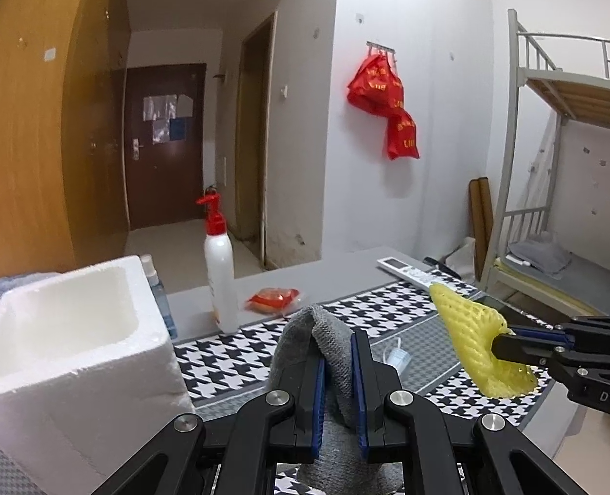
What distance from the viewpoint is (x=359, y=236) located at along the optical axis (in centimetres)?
171.1

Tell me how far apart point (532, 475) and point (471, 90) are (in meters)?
2.467

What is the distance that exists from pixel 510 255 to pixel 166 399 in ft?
5.649

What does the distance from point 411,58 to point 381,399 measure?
1.923 metres

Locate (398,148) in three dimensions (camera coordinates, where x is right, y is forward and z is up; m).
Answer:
(0.504, 1.536, 0.552)

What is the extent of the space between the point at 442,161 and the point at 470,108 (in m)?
0.546

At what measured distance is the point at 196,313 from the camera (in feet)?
1.563

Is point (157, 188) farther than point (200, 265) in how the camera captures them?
Yes

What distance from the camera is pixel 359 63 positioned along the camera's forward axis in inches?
52.53

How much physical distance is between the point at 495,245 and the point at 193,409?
1.581 meters

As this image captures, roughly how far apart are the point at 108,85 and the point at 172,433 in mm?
2830

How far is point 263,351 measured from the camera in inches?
15.40

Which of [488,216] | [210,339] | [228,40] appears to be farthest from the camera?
[228,40]

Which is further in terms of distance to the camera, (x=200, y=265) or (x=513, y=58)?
(x=200, y=265)

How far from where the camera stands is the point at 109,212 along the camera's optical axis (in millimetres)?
2097

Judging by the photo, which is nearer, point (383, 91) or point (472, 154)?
point (383, 91)

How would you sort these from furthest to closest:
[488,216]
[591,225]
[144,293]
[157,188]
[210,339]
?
1. [157,188]
2. [488,216]
3. [591,225]
4. [210,339]
5. [144,293]

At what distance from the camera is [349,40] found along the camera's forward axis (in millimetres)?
1262

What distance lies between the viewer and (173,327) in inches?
16.38

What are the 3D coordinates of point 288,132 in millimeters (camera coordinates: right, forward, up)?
(-114, 1765, 714)

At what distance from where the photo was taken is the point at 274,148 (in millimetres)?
1972

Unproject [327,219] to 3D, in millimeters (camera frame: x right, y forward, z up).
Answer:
(119, 1570, 148)

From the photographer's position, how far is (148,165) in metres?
3.276
